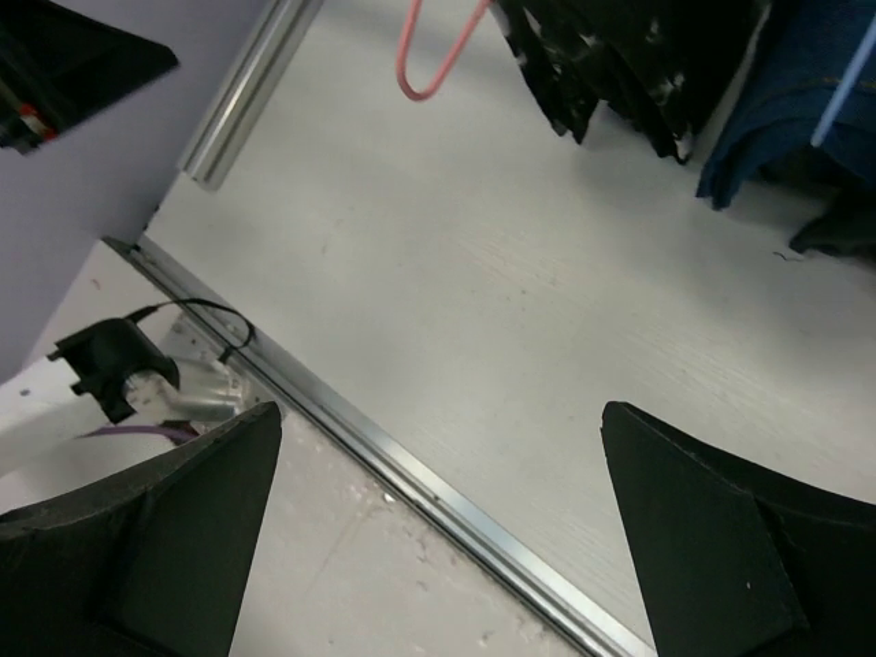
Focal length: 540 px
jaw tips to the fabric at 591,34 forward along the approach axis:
0.27 m
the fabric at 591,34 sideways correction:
right by 0.10 m
